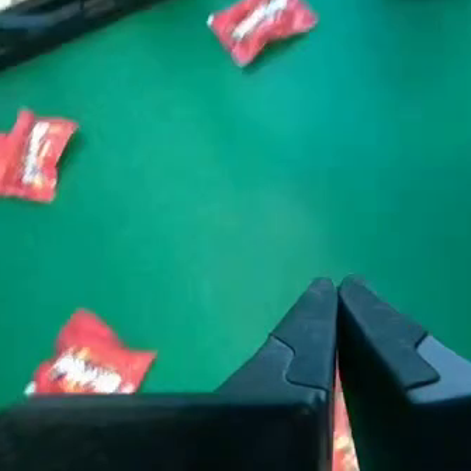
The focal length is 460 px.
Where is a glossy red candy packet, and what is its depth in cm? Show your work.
Location: (41, 134)
Edges: (25, 197), (46, 118)
Apparent size = √((46 - 25)² + (197 - 118)²) = 82 px
Actual size ≈ 7.7 cm
Distance from the camera = focal length × actual size / apparent size = 460 × 7.7 / 82 = 43.2 cm
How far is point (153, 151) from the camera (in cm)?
40.6
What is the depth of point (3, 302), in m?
0.379
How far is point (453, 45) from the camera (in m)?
0.377
